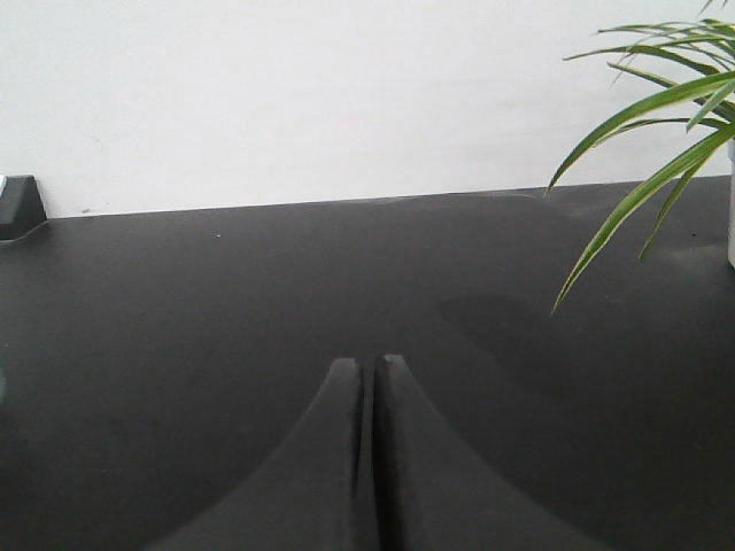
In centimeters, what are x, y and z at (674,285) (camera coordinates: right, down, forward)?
(30.6, 2.5, 56.5)

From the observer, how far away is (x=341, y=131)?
2.769 feet

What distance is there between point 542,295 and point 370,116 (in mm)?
413

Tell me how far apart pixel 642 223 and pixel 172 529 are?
652 millimetres

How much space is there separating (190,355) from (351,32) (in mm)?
521

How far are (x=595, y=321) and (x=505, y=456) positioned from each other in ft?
0.665

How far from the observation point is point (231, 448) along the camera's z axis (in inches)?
14.70

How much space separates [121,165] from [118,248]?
0.179m

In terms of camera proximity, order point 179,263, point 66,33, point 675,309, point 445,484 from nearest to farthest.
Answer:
point 445,484, point 675,309, point 179,263, point 66,33

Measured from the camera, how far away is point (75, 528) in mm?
321

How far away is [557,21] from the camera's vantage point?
2.671 feet

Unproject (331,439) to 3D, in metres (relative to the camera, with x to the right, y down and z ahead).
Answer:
(-0.005, 0.027, 0.085)

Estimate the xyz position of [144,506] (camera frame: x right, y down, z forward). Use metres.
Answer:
(-0.130, 0.145, 0.333)

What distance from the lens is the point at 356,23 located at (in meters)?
0.786

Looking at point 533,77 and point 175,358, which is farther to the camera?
point 533,77

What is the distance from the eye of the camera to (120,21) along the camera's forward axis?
2.484ft

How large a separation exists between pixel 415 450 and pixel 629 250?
0.642 meters

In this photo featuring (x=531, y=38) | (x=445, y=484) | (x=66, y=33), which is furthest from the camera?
(x=531, y=38)

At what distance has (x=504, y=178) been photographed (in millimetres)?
903

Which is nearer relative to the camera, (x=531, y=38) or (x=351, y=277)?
(x=351, y=277)

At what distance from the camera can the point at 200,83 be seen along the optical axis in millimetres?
799

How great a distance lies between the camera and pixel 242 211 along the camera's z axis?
83.1cm

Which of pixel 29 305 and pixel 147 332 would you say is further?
pixel 29 305
